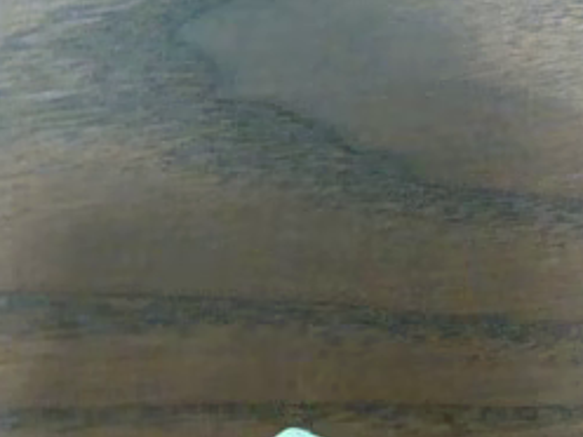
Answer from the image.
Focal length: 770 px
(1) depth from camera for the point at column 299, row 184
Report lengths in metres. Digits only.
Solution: 0.117
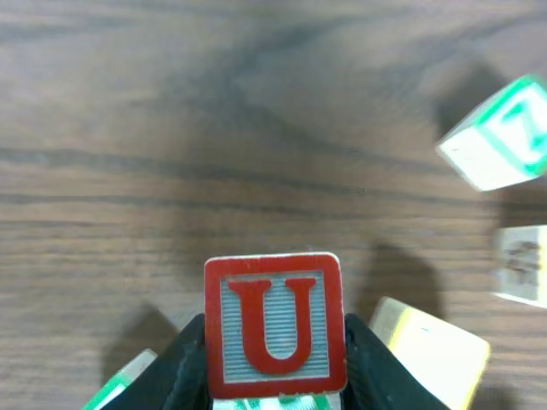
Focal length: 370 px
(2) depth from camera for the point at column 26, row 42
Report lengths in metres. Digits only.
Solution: 0.174
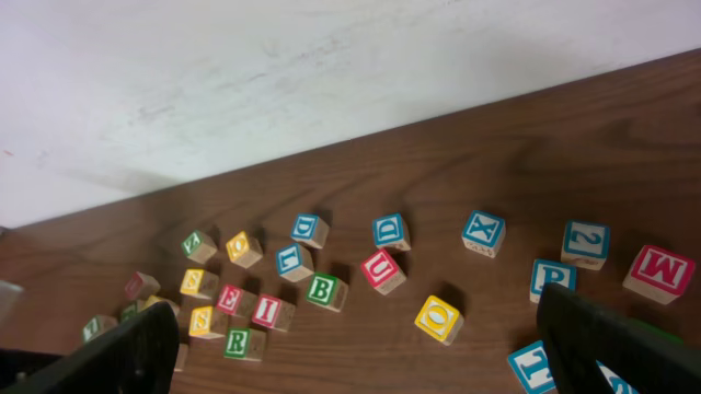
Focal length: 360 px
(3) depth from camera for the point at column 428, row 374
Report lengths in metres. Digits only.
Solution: 0.315
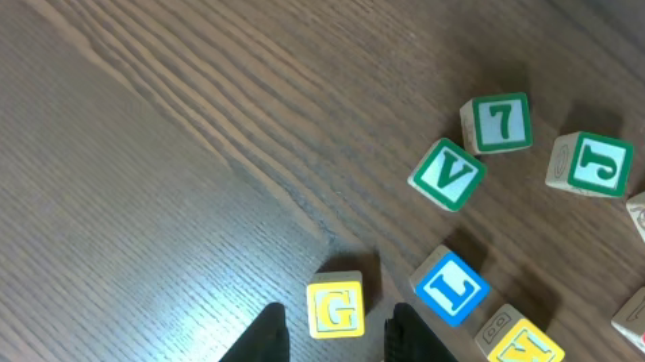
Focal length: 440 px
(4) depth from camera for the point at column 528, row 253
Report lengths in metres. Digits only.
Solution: 0.261
